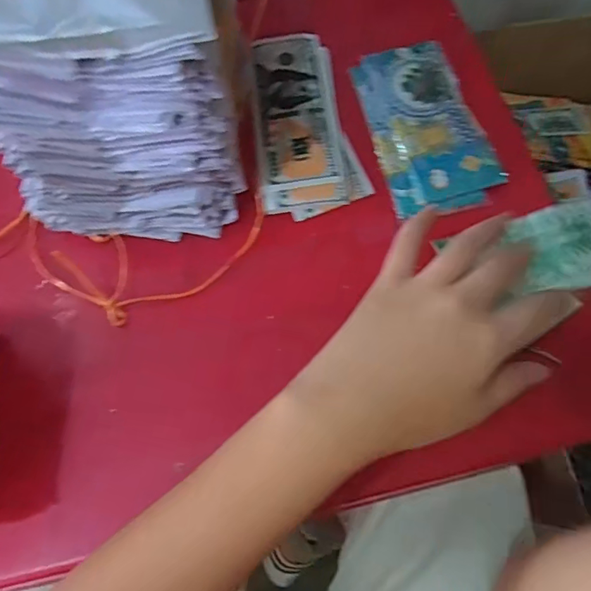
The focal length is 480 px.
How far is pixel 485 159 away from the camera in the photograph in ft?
1.171

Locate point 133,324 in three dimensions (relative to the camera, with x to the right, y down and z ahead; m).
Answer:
(-0.112, 0.020, 0.334)

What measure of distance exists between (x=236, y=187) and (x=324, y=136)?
85mm

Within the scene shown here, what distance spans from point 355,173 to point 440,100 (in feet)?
0.309

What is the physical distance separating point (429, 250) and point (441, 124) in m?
0.150

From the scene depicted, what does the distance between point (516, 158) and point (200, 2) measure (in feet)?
0.824

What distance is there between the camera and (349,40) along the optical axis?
0.413 meters

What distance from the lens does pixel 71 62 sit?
0.245 metres

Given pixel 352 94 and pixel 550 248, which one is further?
pixel 352 94

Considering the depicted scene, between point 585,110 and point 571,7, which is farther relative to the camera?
point 585,110

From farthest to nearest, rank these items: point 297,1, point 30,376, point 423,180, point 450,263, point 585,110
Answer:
1. point 585,110
2. point 297,1
3. point 423,180
4. point 30,376
5. point 450,263

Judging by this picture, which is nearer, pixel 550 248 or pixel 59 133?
pixel 59 133

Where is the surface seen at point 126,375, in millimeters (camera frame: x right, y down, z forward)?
(-115, 54, 326)

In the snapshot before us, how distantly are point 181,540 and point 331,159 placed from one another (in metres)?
0.273

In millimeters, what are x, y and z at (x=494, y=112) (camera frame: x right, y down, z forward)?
(157, -145, 381)

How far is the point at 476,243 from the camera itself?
265 millimetres

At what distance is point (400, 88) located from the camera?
1.266 ft

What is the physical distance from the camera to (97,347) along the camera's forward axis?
329 millimetres

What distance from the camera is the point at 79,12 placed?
23.6 centimetres

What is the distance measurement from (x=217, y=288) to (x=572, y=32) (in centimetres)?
90.6

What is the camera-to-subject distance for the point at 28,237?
0.360 meters

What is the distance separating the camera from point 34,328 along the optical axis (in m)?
0.335

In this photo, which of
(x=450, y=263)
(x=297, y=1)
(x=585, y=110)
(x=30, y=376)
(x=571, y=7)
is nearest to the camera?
(x=450, y=263)
